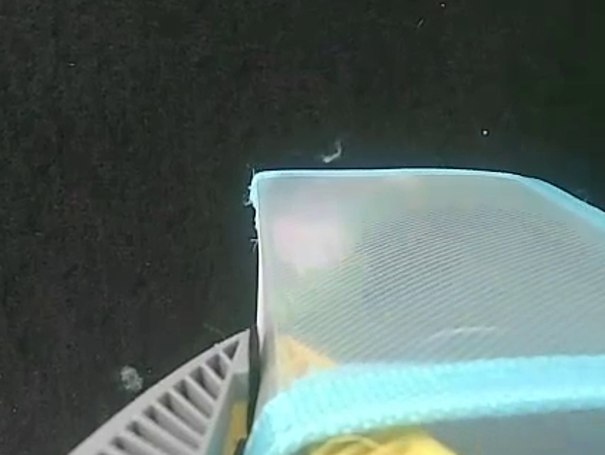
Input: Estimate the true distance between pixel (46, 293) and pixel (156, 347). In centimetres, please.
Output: ~5.1 cm
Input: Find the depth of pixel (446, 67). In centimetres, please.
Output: ~29.4 cm
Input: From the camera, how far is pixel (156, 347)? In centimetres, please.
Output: ~26.5 cm
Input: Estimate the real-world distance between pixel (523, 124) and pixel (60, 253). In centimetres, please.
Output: ~20.8 cm
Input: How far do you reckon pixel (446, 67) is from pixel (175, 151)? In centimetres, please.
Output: ~12.7 cm
